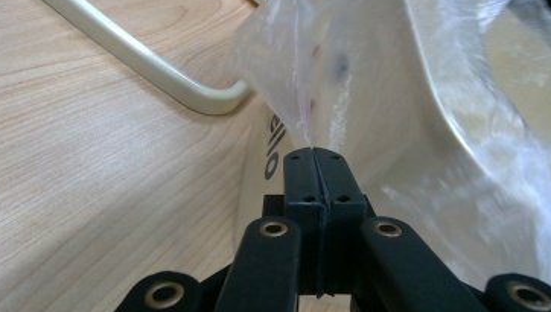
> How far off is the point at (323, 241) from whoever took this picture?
Its depth is about 81 mm.
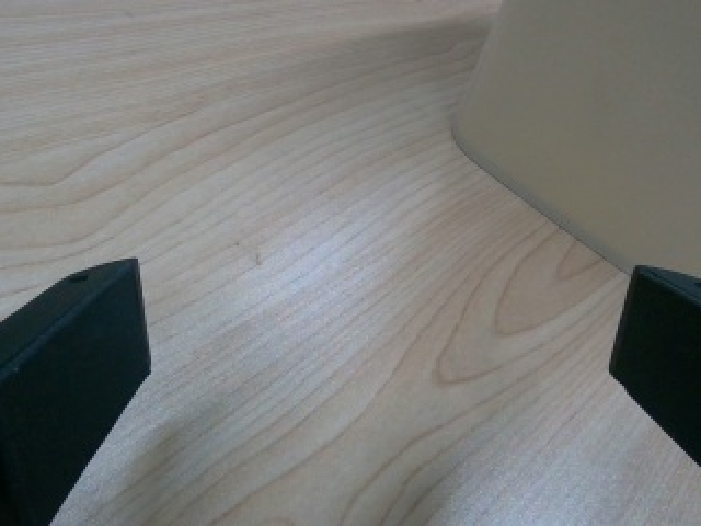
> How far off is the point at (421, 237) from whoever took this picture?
Its depth is about 165 mm.
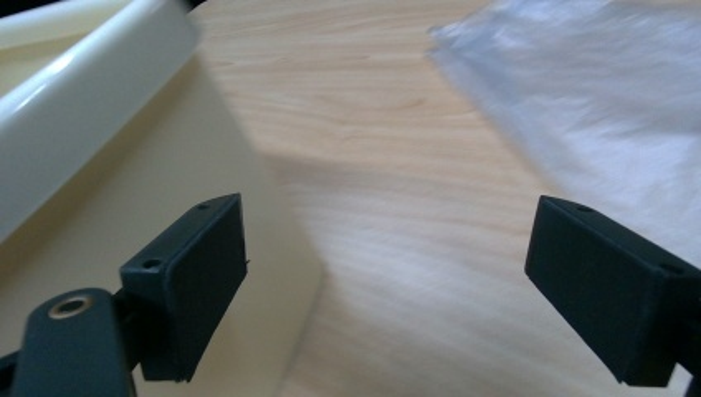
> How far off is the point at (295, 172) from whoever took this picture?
Its depth is about 259 mm.
